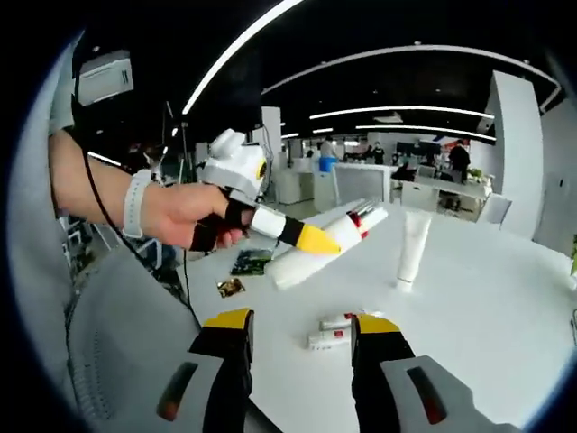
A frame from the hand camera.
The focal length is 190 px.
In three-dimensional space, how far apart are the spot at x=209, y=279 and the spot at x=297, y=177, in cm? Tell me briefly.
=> Roughly 365 centimeters in a straight line.
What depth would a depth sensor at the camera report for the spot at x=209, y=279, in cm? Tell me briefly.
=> Maybe 47 centimeters.
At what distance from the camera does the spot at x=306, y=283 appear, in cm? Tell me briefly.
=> 45 centimeters.
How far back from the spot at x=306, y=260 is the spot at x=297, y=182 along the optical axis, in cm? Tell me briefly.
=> Roughly 375 centimeters.
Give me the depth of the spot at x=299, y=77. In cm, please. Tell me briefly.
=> About 292 centimeters.
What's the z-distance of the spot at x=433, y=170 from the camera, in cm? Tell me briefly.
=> Approximately 309 centimeters.
